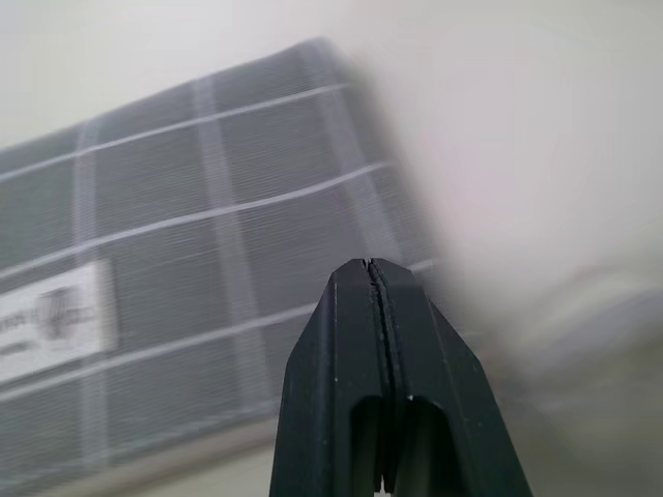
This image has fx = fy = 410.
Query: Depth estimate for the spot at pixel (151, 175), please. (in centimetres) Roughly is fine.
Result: 12 centimetres
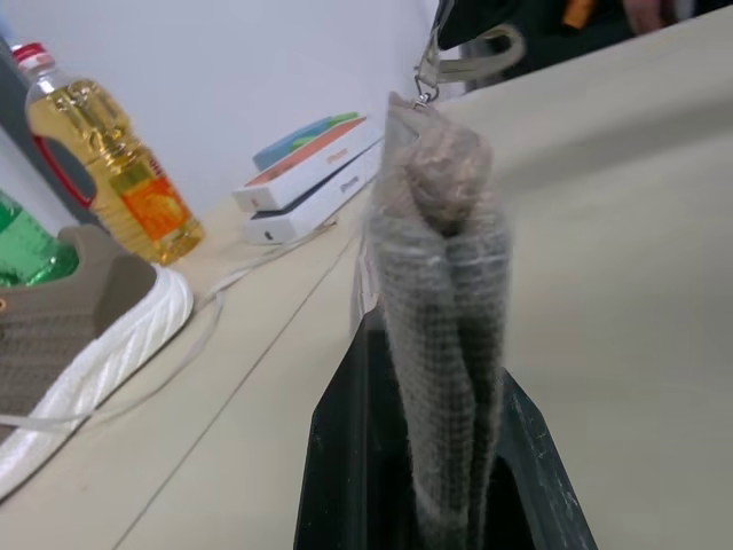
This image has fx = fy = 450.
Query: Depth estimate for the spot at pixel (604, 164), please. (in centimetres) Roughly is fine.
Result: 31 centimetres
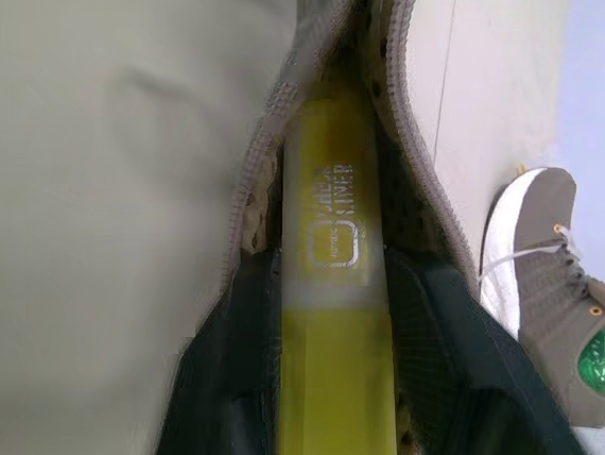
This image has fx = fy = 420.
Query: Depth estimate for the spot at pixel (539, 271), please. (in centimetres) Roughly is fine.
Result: 39 centimetres
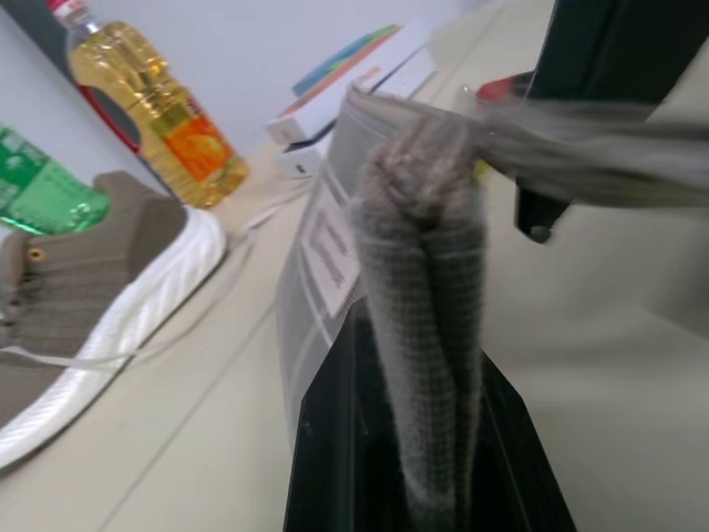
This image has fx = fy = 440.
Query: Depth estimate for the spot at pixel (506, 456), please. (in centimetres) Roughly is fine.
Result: 6 centimetres
